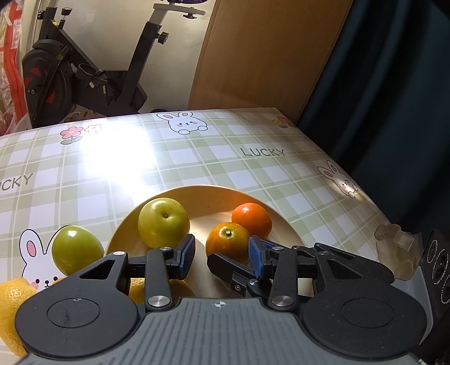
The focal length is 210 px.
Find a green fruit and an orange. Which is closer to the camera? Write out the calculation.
Green fruit: pixel (75, 247), depth ≈ 12.5 cm
Orange: pixel (250, 216), depth ≈ 19.8 cm
Compare the depths: 12.5 < 19.8
Answer: green fruit
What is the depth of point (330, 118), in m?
0.483
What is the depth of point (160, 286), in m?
0.069
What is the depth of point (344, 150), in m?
0.462
